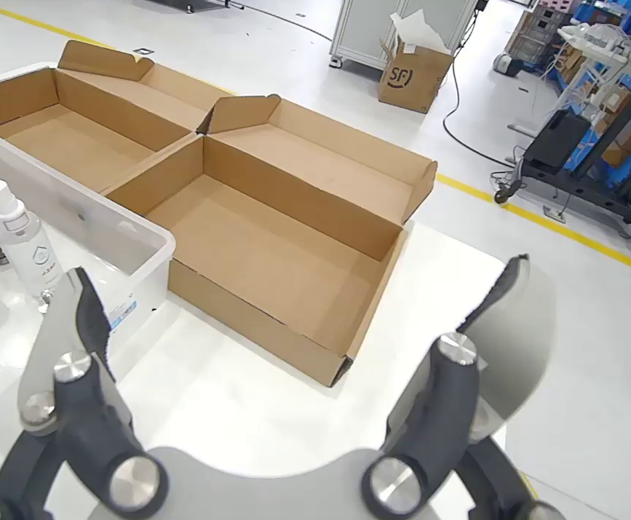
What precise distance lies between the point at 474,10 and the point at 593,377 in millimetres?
2224

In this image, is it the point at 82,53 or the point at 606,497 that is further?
the point at 606,497

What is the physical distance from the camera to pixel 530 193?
2.001 metres

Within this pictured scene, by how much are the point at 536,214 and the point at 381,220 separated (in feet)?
5.778

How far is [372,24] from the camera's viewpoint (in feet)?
7.733

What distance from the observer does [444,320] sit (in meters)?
0.468

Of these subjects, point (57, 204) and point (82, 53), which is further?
point (82, 53)

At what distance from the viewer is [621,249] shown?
183.3 cm

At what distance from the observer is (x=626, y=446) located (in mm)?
1077

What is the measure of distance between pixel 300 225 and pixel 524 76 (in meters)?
4.374

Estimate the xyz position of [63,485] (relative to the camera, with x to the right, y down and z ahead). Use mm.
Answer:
(-196, 177, 251)

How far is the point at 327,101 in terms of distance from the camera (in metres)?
2.218

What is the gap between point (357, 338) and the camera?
0.335 m

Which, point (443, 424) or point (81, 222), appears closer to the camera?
point (443, 424)

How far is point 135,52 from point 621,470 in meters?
3.105

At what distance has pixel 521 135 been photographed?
2543 millimetres

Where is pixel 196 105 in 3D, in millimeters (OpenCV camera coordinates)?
(-250, -323, 690)

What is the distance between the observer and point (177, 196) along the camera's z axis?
1.617 feet

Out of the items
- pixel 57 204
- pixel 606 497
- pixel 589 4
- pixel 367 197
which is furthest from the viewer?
pixel 589 4

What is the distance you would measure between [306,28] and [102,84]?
3.416m

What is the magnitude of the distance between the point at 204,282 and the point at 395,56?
7.662 feet

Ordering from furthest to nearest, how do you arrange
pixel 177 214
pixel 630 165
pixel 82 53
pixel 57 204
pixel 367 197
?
pixel 630 165 > pixel 82 53 > pixel 367 197 > pixel 177 214 > pixel 57 204

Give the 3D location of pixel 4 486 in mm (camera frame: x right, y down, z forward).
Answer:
(-65, 48, 65)
